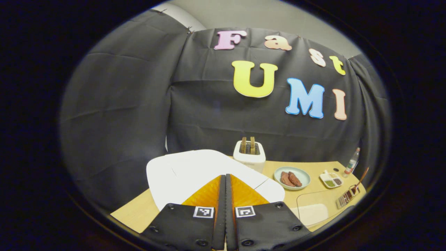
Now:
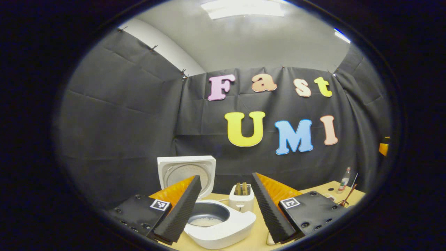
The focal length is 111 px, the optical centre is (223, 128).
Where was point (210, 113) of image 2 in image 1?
[215, 60]
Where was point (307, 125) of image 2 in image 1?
[319, 90]
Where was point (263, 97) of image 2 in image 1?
[276, 54]
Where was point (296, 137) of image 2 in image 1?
[308, 99]
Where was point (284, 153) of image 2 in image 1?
[294, 113]
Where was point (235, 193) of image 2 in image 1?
[240, 150]
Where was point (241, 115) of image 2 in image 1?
[251, 64]
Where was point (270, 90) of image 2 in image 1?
[285, 50]
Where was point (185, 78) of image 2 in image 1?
[190, 33]
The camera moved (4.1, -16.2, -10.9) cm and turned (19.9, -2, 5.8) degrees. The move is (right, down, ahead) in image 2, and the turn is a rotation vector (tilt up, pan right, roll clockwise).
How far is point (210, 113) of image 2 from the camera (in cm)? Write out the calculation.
Match in image 1: (215, 60)
Lens distortion: too large to triangulate
Estimated depth ≈ 105.4 cm
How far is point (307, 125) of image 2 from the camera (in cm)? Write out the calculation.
Match in image 1: (319, 90)
Lens distortion: too large to triangulate
Estimated depth ≈ 77.0 cm
